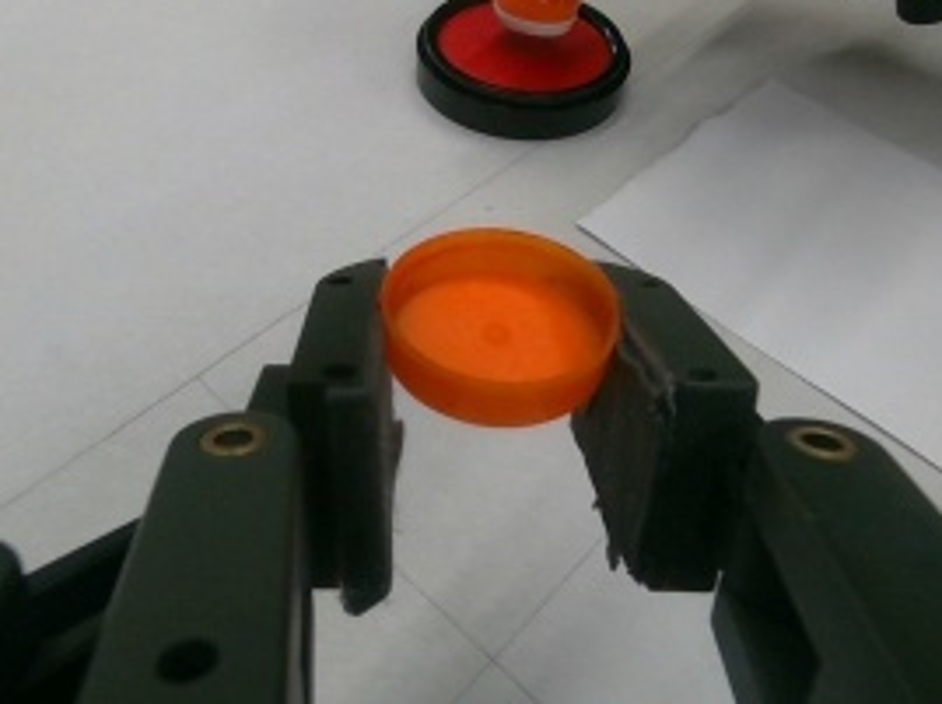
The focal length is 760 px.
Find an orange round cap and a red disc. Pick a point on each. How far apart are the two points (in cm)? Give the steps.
Orange round cap: at (499, 302), depth ≈ 10.8 cm
Red disc: at (513, 61), depth ≈ 23.8 cm
Gap across the image ≈ 9.4 cm
Depth gap = 23.8 − 10.8 = 13.0 cm
Distance = √(gap across the image² + depth gap²) = √(9.4² + 13.0²) = 16.0 cm
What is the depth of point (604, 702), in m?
0.14
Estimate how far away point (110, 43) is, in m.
0.25
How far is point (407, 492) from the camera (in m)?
0.16
